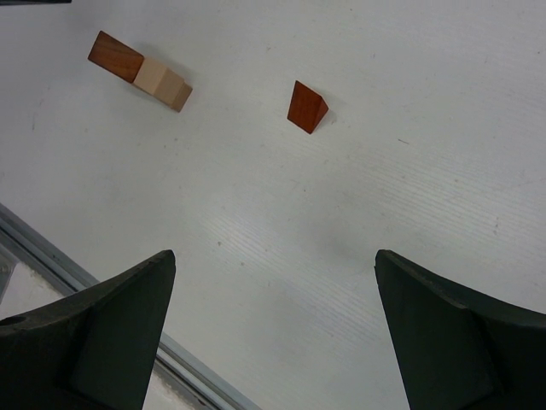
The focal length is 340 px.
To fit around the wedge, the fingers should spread 3.2 centimeters.
